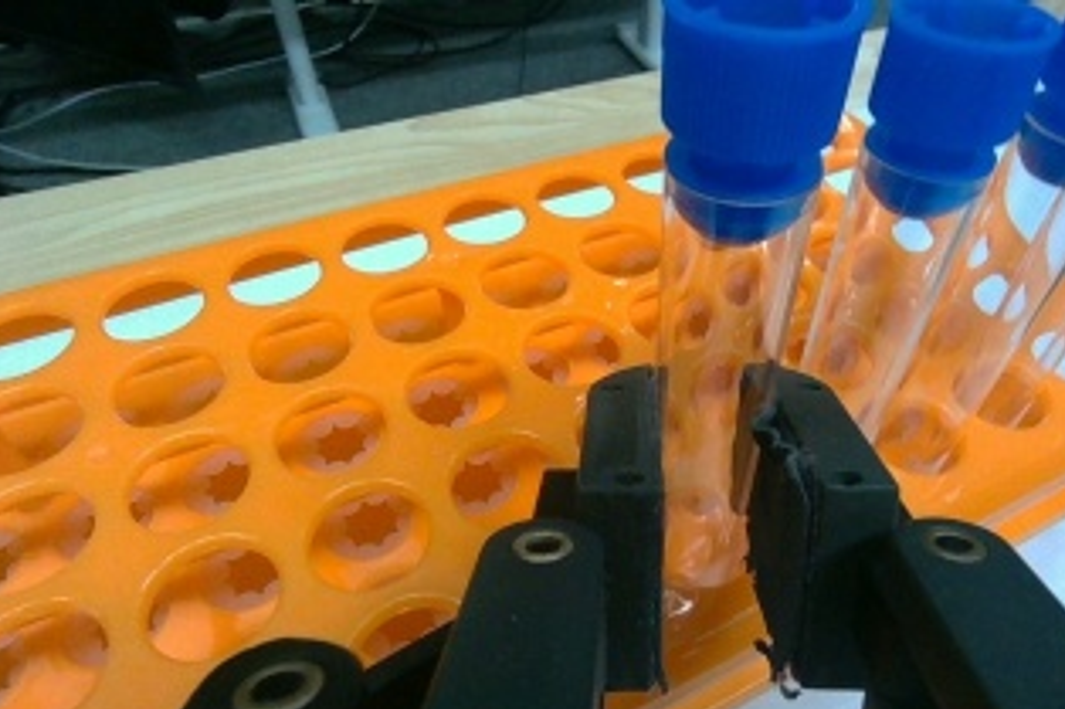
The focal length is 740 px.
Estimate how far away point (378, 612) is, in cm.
10.6
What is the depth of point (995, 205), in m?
0.094
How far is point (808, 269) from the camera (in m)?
0.161
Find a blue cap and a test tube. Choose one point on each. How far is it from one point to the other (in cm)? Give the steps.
Blue cap: pixel (964, 45), depth ≈ 6.7 cm
Test tube: pixel (758, 52), depth ≈ 4.9 cm
Gap across the image ≈ 2.4 cm
Depth gap = 6.7 − 4.9 = 1.8 cm
Straight-line distance = √(gap across the image² + depth gap²) = √(2.4² + 1.8²) = 3.0 cm
